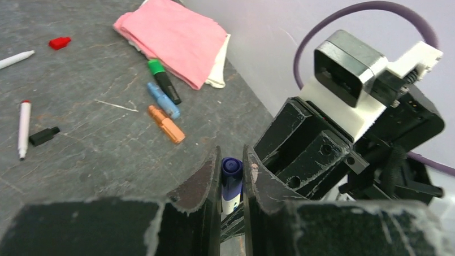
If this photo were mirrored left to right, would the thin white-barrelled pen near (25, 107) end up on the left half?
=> no
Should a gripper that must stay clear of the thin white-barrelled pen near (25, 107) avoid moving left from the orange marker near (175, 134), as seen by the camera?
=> yes
